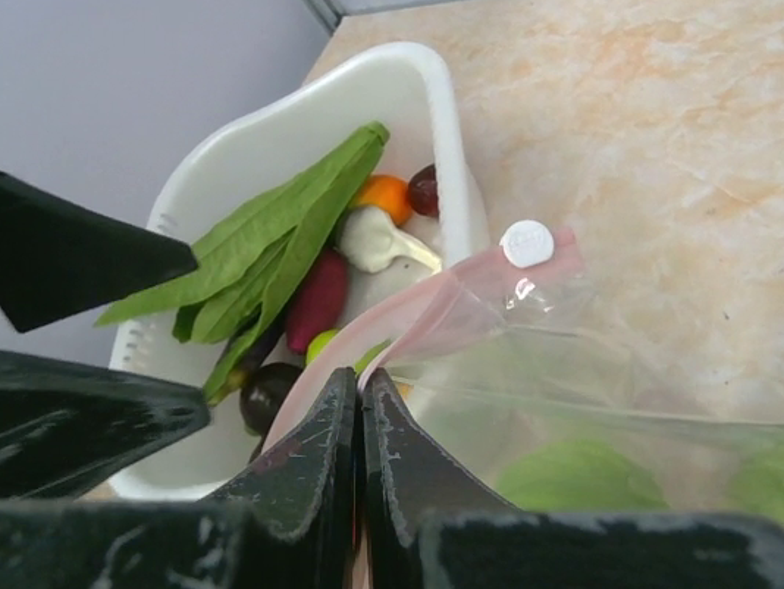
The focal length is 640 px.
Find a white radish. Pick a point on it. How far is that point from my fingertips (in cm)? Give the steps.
Where the fingertips would meet: pixel (361, 381), depth ~ 14.9 cm
White radish: pixel (372, 244), depth ~ 56.7 cm
Ahead = object depth - fingertip depth = 56.7 - 14.9 = 41.8 cm
Right of the fingertips ~ -0.2 cm
Down from the fingertips ~ -6.4 cm
Total distance = sqrt(ahead**2 + right**2 + down**2) = sqrt(41.8**2 + (-0.2)**2 + (-6.4)**2) = 42.3 cm
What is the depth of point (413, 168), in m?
0.570
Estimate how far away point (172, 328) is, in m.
0.507
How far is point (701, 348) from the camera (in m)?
0.403
